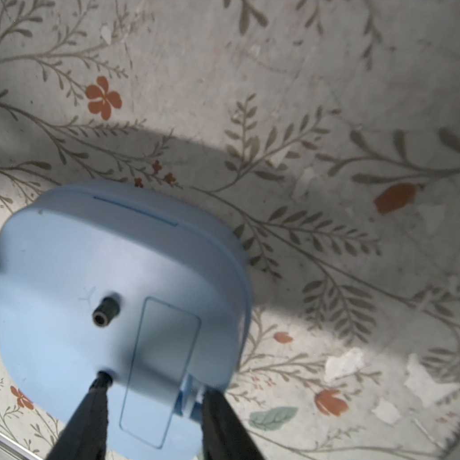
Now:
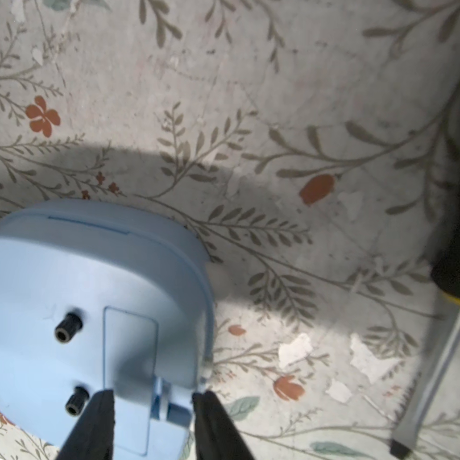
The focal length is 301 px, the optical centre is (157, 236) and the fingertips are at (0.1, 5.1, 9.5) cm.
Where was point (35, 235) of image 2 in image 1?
[80, 213]
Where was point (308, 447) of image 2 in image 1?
out of view
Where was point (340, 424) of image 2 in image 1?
[382, 446]
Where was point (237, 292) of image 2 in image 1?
[289, 298]
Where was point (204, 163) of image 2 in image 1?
[272, 161]
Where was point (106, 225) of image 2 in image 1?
[154, 213]
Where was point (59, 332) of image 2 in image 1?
[97, 316]
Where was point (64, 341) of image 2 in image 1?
[100, 326]
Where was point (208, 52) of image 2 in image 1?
[294, 43]
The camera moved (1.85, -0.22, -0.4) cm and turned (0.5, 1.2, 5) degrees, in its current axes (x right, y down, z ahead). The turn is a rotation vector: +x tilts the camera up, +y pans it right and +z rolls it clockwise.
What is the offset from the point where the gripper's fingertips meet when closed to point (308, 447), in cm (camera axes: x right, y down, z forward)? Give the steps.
In image 1: out of view, so can't triangulate
Estimated depth ≈ 14.0 cm
Right of the camera ≈ 7.1 cm
Down from the camera ≈ 9.2 cm
Offset = (right, down, depth) − fingertips = (7.1, 9.2, 14.0) − (0.1, 5.1, 9.5) = (7.0, 4.1, 4.5) cm
Between the fingers? no
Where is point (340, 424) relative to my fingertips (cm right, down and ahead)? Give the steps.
In image 1: (382, 446)
Lens distortion: small
Without the rotation = (382, 446) rotated by (-0.5, -1.2, -5) degrees = (391, 427)
Parallax in x = 391 − 340 = 51 px
Pixels from centre = 391 − 157 = 234 px
Depth = (focal length × move right − pixels from centre × move ahead) / parallax = (301 × 1.85 − 234 × (-0.4)) / 51 = (556.85 − (-93.6)) / 51 = 650.45 / 51 = 12.8 cm
Right of the camera ≈ 7.8 cm
Down from the camera ≈ 7.5 cm
Offset = (right, down, depth) − fingertips = (7.8, 7.5, 12.8) − (0.1, 5.1, 9.5) = (7.7, 2.4, 3.3) cm
Between the fingers? no
